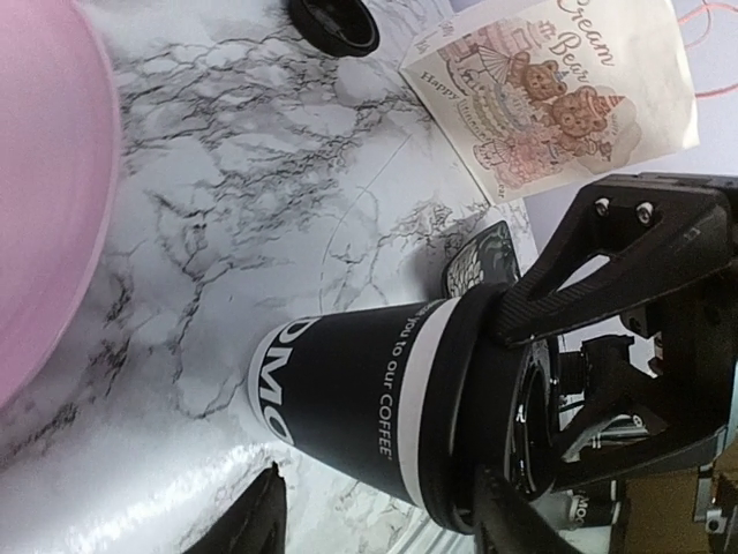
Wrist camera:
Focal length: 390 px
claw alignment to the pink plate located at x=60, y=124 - left by 12.7 cm, then up by 9.9 cm
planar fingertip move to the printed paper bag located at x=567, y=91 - right by 18.8 cm, then up by 12.7 cm
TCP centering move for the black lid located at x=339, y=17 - left by 3.2 cm, then up by 17.6 cm
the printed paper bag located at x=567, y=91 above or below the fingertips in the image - above
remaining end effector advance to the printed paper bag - 30.9 cm
